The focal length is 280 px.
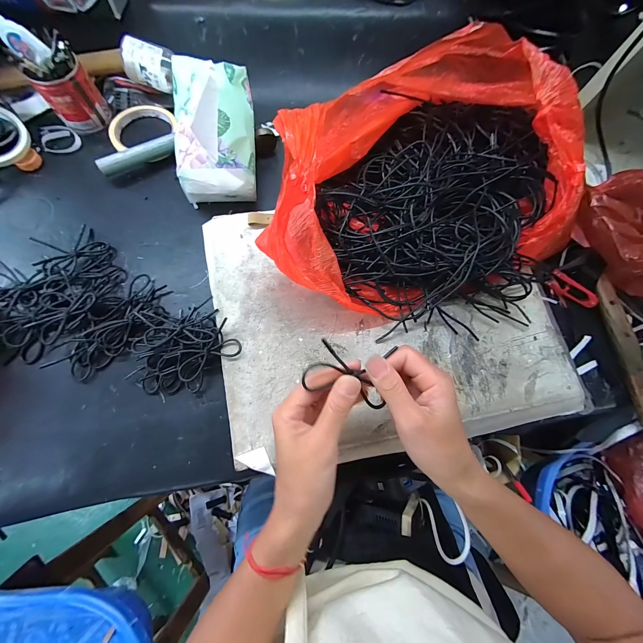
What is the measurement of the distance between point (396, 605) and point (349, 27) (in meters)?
0.70

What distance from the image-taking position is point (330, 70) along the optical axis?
0.44 metres

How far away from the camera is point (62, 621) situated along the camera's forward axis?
44.3 centimetres

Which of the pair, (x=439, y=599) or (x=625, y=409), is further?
(x=625, y=409)

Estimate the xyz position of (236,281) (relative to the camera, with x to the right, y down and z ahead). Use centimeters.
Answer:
(-10.0, -4.7, 32.7)

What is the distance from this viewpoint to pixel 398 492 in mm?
292

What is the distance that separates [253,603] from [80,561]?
59.0 cm

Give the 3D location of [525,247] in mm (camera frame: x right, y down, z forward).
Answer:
(245, -89, 332)

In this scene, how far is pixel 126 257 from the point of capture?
1.162 ft

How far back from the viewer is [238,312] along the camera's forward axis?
318 millimetres

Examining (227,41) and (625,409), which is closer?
(625,409)

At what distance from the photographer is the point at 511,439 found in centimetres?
38.9

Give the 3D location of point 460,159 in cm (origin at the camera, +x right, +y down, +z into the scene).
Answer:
(18.0, -21.1, 35.8)

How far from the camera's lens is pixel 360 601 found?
230 millimetres

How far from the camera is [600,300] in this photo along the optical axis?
0.37 meters

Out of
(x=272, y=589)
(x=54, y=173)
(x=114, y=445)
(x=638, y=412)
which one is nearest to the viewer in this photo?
(x=272, y=589)

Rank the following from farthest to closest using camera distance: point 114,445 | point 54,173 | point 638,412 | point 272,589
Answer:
point 54,173 > point 638,412 > point 114,445 > point 272,589

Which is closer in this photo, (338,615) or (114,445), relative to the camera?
(338,615)

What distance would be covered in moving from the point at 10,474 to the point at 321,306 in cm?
36.4

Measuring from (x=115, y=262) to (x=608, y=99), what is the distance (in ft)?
2.80

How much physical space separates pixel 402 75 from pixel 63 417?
1.854 feet

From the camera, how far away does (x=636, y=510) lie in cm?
44.8

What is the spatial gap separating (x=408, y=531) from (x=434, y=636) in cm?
10.2
